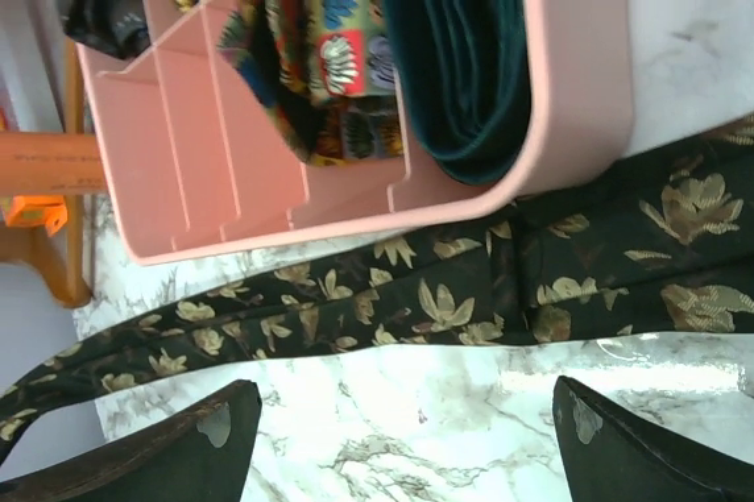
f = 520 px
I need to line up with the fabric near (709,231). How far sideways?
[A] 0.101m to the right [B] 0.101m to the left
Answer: [A] 0.101m to the right
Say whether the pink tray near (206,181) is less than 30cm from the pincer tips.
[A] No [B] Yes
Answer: [B] Yes
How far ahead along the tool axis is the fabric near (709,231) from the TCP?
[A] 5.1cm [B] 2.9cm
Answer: [A] 5.1cm
